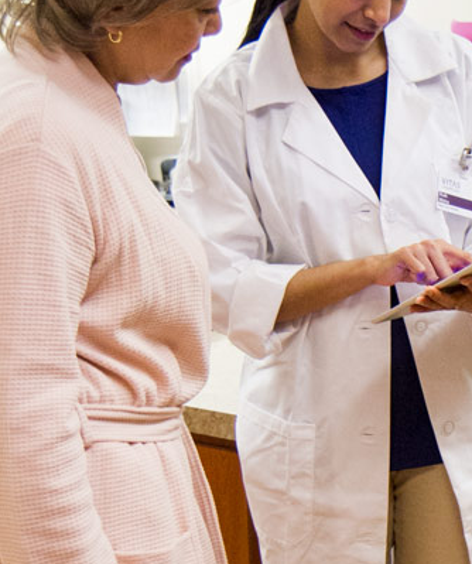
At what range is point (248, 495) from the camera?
1.59 metres

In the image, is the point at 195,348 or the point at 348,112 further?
the point at 348,112

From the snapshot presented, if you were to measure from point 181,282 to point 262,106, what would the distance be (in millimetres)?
595

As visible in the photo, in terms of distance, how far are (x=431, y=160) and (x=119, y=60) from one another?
0.63m

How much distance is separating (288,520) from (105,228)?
0.76 meters

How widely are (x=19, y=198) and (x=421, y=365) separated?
0.77 metres

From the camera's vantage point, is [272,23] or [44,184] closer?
[44,184]

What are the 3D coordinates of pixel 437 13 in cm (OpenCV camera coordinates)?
(53, -71, 307)

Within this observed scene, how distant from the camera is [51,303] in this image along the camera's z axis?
0.85m

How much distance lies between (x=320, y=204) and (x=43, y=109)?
2.17 feet

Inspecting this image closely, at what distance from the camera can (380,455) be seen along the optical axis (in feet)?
4.88

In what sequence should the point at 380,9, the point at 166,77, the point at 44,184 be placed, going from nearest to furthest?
the point at 44,184, the point at 166,77, the point at 380,9

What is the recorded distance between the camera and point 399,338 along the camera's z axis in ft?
4.98

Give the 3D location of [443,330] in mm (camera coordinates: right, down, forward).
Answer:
(268, 62, 1513)

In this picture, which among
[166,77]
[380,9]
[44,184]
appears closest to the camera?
[44,184]

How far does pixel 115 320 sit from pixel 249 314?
557 mm

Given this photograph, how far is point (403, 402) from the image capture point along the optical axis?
152 cm

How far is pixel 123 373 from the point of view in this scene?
947 mm

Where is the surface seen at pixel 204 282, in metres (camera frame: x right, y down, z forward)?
(-0.03, 0.00, 1.01)

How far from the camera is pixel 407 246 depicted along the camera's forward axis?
55.3 inches

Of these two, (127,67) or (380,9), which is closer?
(127,67)

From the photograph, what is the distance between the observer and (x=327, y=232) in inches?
59.1

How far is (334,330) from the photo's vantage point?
150 cm
